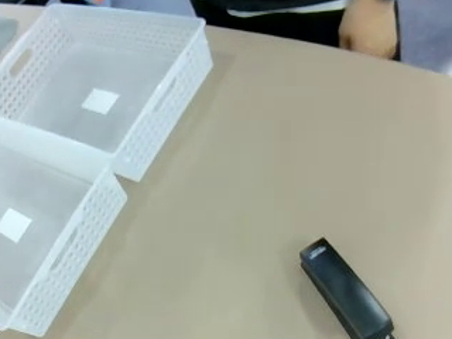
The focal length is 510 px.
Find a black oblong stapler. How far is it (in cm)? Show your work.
Pixel: (366, 322)
Endpoints: (334, 310), (367, 287)
Apparent span = √((367 - 334)² + (310 - 287)²) = 40 px
Actual span ≈ 3.3 cm
Distance = focal length × actual span / apparent span = 510 × 3.3 / 40 = 42.1 cm
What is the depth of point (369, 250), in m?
0.47
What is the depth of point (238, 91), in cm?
61.7
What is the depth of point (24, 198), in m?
0.67
